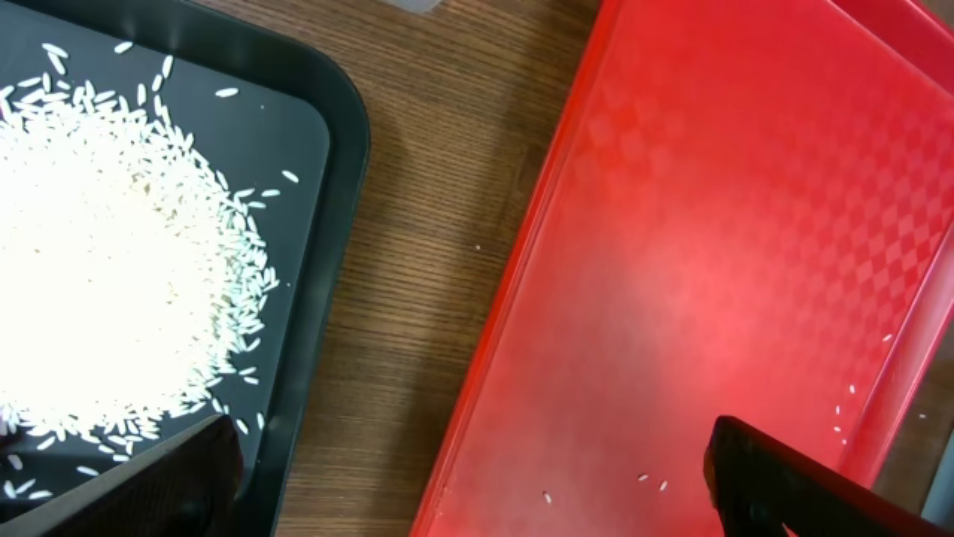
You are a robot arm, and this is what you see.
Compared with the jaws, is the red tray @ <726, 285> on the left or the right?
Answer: Right.
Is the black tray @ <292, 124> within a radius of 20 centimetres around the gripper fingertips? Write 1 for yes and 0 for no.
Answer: 1
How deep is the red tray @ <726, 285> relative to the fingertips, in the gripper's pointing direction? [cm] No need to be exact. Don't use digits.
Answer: Fifteen centimetres.
